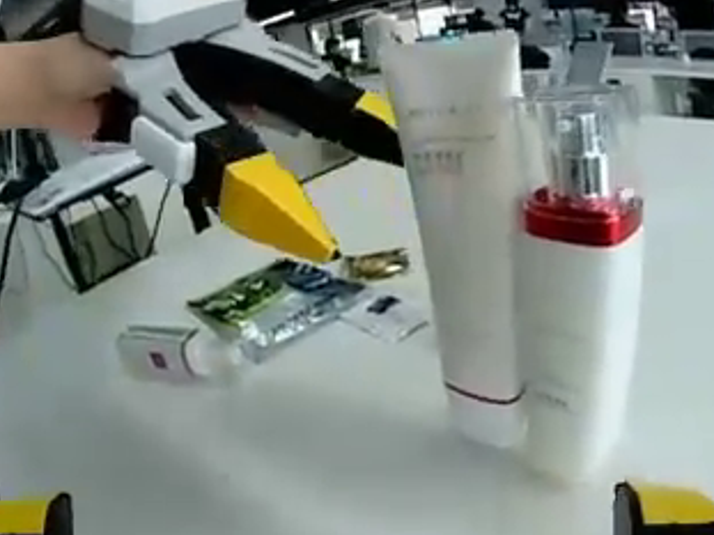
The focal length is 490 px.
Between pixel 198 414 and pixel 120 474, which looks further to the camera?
pixel 198 414

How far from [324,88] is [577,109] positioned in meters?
0.134

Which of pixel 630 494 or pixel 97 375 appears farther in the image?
pixel 97 375

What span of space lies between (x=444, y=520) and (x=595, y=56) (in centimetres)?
215.8

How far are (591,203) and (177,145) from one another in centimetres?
14.8

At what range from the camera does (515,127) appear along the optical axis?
0.526 feet

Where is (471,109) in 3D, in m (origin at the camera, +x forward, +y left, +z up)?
(0.167, -0.042, 0.058)

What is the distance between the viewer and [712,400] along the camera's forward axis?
0.680ft

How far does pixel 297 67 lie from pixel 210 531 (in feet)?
0.791

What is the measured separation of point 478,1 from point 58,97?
6428 millimetres

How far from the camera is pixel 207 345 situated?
338mm

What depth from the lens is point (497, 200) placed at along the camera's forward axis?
0.174 meters

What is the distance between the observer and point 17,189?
2.463 ft

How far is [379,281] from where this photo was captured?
42.5 cm

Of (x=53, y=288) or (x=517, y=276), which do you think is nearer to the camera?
(x=517, y=276)

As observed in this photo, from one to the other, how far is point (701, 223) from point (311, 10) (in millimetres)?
5983

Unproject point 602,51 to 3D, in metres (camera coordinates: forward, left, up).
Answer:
(1.742, -1.055, 0.929)

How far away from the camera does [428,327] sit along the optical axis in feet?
1.131

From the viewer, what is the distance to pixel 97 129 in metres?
0.231

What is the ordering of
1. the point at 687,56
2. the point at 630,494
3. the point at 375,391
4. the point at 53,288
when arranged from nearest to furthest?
1. the point at 630,494
2. the point at 375,391
3. the point at 53,288
4. the point at 687,56

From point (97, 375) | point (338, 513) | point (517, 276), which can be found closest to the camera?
point (517, 276)

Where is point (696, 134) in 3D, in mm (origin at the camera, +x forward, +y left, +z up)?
(705, -622, 247)

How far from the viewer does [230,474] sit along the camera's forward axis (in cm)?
24.6
